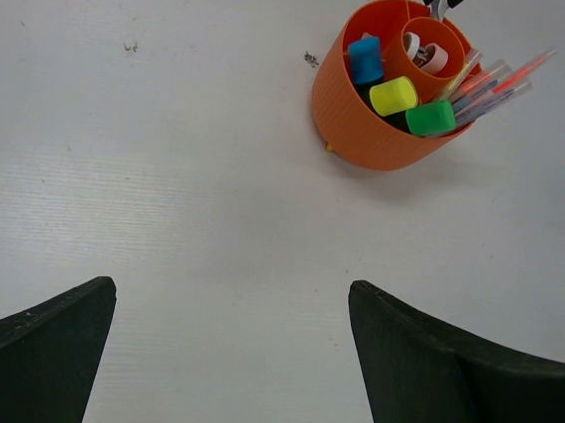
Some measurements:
the small white roll distance to camera (cm): 33.1
the blue highlighter at (364,59) lateral displacement from the gripper axis (cm; use signs: + is right): +10.7
fingertip-to-yellow highlighter at (394,94) distance (cm): 23.2
the green highlighter at (430,118) lateral offset from the gripper axis (cm; count right as positive): +15.2
gripper advance to level with the green highlighter at (430,118) (cm): 18.7
the blue highlighter at (364,59) forward offset from the fingertips along the tool axis (cm): 24.7
side shift to align with the small white roll (cm; count right as positive): +17.1
